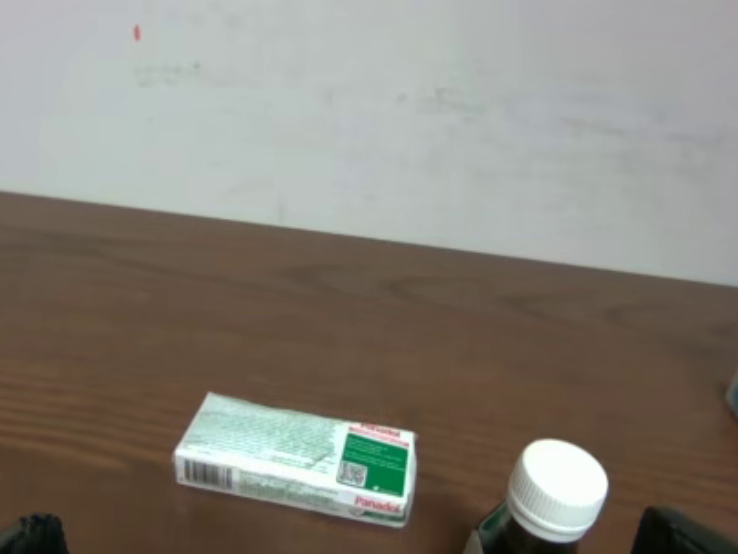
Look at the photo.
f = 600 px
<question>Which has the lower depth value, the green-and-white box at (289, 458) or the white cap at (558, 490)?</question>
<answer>The white cap, it seems.</answer>
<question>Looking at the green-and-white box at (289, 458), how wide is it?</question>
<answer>Best guess: 4.9 cm.</answer>
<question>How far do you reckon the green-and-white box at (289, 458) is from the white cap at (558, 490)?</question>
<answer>14.7 cm</answer>
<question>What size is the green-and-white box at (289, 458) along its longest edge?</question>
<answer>I'd put the green-and-white box at (289, 458) at 12.2 cm.</answer>
